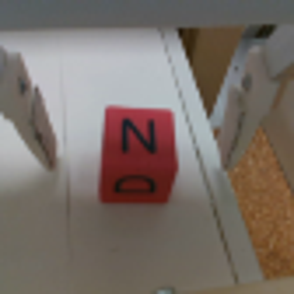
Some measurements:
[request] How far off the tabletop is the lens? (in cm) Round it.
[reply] 17 centimeters
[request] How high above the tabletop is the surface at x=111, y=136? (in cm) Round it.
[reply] 3 centimeters
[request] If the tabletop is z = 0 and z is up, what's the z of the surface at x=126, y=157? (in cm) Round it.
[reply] 3 centimeters
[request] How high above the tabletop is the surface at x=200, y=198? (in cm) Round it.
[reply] 0 centimeters
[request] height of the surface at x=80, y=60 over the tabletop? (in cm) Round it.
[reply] 0 centimeters
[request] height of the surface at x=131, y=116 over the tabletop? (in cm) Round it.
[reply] 3 centimeters
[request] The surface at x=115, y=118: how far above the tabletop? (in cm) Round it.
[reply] 3 centimeters
